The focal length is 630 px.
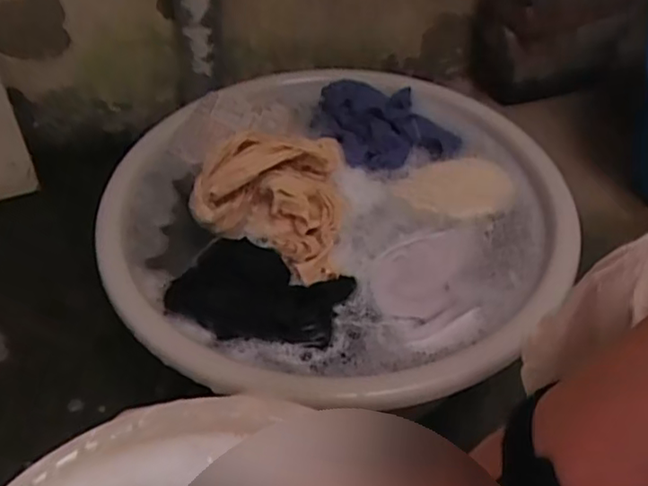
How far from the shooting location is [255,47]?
107.7 centimetres

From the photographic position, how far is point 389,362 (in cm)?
55.5

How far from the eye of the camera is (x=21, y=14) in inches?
33.68

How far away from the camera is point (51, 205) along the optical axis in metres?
1.009

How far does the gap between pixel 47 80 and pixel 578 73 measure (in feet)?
3.190

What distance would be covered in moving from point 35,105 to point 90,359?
1.346ft

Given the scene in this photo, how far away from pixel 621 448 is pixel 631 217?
0.906 metres

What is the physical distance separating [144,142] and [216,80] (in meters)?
0.295

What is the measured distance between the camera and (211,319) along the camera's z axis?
56.7cm

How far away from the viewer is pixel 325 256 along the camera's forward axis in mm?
634

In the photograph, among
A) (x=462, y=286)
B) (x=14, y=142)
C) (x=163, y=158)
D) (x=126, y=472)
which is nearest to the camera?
(x=126, y=472)

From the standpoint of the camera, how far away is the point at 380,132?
2.438 feet

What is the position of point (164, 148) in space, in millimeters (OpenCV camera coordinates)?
(-186, -111, 737)

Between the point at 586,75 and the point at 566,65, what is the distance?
81 mm

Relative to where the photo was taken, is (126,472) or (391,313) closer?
(126,472)

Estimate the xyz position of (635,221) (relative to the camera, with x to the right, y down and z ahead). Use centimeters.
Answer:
(52.7, -3.6, 106.5)

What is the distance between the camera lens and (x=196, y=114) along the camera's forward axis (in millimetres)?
759

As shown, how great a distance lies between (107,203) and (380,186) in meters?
0.298

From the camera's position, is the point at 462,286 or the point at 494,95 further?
the point at 494,95

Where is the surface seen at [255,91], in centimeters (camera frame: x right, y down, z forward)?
(-9.1, -20.1, 83.1)

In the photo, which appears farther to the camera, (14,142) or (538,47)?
(538,47)

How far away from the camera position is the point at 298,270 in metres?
0.613

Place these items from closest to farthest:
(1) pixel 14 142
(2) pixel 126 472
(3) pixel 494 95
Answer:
(2) pixel 126 472, (1) pixel 14 142, (3) pixel 494 95
